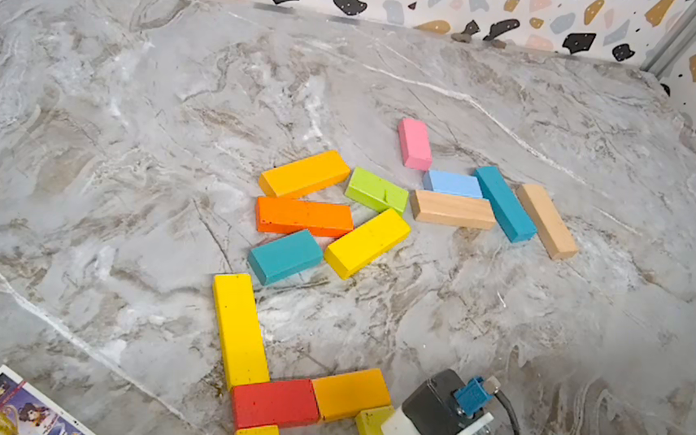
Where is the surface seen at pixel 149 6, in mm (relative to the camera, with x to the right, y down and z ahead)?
(-220, -213, 616)

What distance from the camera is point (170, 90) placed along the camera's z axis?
0.552 meters

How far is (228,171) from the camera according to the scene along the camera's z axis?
0.515 m

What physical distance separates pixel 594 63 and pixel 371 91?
1.411ft

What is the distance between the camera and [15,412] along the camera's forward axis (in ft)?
1.044

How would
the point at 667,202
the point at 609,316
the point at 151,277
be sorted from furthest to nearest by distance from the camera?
the point at 667,202 → the point at 609,316 → the point at 151,277

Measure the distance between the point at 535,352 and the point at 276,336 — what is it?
0.247 meters

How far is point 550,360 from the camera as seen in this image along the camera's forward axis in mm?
510

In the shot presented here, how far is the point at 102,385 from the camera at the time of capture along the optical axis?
36.2 cm

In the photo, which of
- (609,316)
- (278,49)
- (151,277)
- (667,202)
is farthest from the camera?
(667,202)

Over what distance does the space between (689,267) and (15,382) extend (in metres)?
0.703

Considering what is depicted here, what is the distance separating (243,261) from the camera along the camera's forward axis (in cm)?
46.2

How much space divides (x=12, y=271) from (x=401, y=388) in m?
0.309

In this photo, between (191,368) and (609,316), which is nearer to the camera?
(191,368)

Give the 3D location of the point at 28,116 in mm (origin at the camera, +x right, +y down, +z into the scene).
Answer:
(-280, -81, 476)

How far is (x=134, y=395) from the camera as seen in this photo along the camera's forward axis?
366 mm

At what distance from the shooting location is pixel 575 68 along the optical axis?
85.7 centimetres

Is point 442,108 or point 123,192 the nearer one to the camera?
point 123,192

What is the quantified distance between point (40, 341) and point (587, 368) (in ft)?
1.545

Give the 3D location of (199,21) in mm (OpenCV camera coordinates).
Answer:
(-168, -202, 630)

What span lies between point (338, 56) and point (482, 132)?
0.635 feet

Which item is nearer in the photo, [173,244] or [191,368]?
[191,368]

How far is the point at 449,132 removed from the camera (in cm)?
66.5
